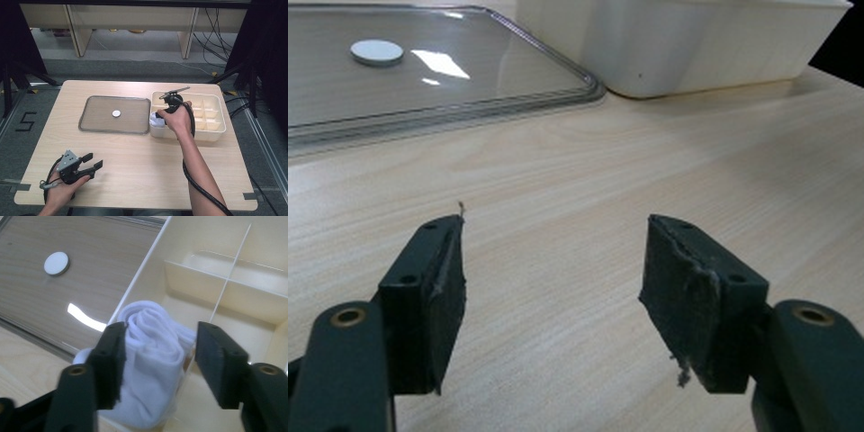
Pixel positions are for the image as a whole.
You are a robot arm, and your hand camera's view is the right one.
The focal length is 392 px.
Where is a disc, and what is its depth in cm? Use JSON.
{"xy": [377, 51], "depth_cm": 27.5}
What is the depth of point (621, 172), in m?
0.23
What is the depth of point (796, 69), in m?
0.41
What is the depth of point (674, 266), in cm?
8.6
